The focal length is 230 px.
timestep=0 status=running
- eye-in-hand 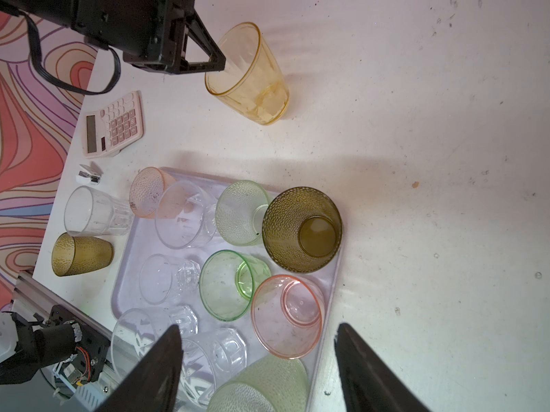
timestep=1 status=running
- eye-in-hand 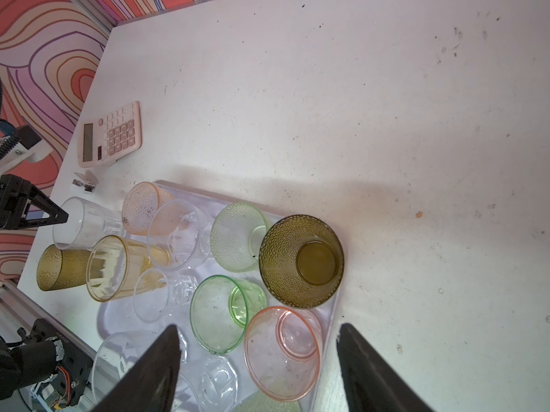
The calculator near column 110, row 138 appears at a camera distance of 47 centimeters.
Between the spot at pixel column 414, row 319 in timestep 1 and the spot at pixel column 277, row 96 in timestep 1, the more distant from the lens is the spot at pixel column 277, row 96 in timestep 1.
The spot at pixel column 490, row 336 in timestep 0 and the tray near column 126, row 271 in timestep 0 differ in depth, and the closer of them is the spot at pixel column 490, row 336 in timestep 0.
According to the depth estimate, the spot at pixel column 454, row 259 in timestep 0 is 26 centimeters from the camera.
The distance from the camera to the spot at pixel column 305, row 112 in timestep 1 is 35 centimeters.
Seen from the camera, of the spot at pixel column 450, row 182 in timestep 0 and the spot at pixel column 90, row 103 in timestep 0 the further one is the spot at pixel column 90, row 103 in timestep 0.
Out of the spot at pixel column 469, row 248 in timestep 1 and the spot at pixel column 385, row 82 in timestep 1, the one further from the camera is the spot at pixel column 385, row 82 in timestep 1.
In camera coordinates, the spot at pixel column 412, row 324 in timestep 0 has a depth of 26 centimeters.
